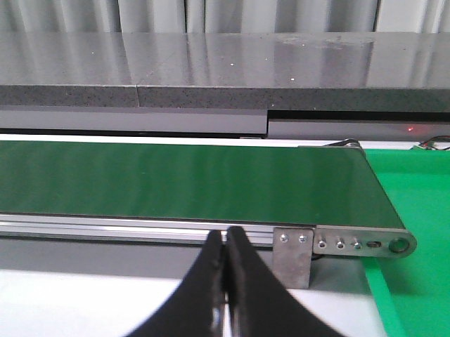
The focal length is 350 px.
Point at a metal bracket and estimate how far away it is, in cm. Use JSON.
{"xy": [292, 242], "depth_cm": 29.8}
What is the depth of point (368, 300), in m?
0.308
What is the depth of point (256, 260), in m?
0.090
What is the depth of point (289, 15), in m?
1.160
